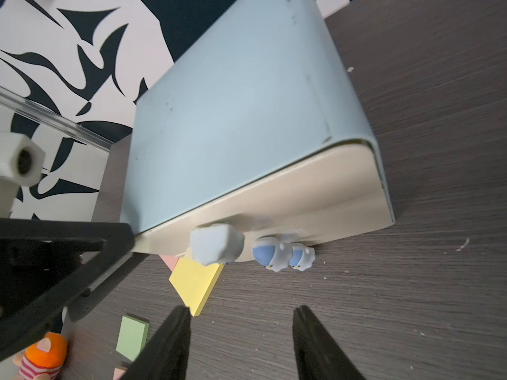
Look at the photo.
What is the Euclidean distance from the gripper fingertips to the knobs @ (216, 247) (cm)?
It's 3.5 centimeters.

